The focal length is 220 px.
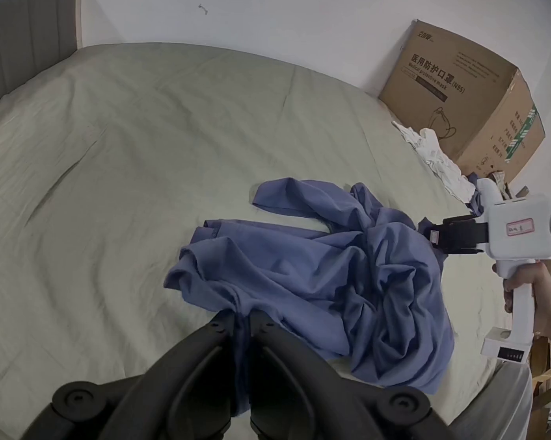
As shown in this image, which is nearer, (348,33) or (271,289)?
(271,289)

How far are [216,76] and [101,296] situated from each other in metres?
0.57

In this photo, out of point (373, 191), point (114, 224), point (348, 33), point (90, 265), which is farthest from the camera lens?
point (348, 33)

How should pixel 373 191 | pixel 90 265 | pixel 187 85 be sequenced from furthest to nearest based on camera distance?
pixel 187 85 > pixel 373 191 > pixel 90 265

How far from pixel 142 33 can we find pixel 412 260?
1174 millimetres

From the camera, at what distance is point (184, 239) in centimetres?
20.7

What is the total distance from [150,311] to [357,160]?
1.385 feet

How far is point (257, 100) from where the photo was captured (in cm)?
45.0

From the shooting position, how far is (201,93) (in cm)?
40.7

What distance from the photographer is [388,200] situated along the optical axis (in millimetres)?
376

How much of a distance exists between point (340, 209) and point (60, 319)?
12.25 inches

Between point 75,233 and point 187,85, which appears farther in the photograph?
point 187,85

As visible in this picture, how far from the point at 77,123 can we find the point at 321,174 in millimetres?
424

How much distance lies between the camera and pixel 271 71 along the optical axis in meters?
0.65

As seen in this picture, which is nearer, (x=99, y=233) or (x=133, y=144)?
(x=99, y=233)

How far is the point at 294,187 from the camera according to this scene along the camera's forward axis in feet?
0.85

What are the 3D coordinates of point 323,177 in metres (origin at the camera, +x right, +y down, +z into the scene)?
(0.077, -0.066, 0.344)

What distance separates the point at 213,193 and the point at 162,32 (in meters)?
0.95

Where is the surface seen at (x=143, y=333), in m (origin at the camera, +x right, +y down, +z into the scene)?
(-0.104, 0.094, 0.144)

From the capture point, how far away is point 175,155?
272mm

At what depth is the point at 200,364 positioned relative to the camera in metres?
0.06

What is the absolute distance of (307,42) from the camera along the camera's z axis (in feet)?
2.57

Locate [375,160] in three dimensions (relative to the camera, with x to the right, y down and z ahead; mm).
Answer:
(223, -128, 455)
